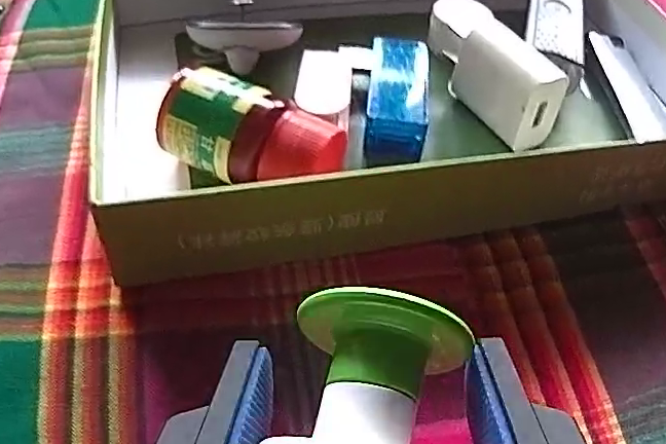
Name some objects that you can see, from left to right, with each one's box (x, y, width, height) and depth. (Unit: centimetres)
- blue plastic object: [363, 37, 67, 127]; 21.8 cm
- white power adapter: [450, 20, 119, 132]; 21.8 cm

